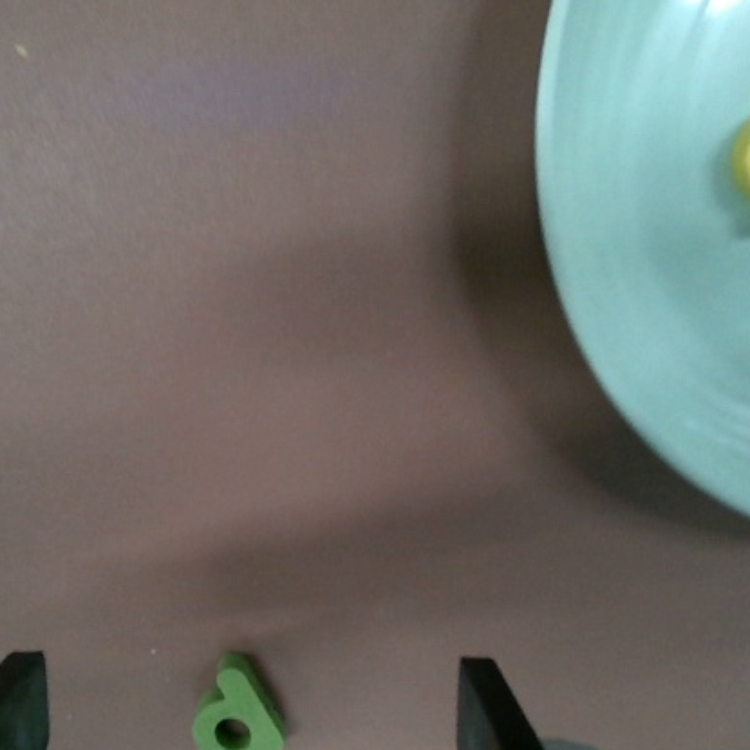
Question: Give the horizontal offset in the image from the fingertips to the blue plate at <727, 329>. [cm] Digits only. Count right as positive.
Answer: 11.4

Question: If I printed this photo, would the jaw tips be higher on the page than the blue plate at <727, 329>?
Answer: no

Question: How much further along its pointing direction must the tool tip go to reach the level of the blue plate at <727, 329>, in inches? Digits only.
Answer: 0.5

